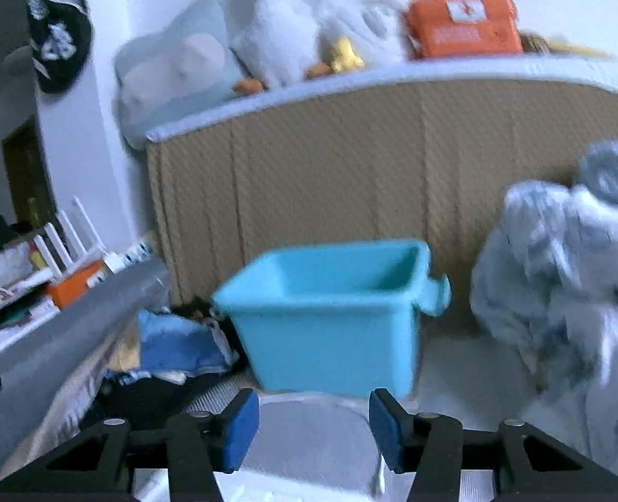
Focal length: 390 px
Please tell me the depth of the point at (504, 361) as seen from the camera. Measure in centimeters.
44.5 cm.
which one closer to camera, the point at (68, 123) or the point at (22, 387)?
The point at (22, 387).
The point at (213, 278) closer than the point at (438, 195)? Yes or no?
No.
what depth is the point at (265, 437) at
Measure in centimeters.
42.9 cm.
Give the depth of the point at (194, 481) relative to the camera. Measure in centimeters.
6.0 cm.
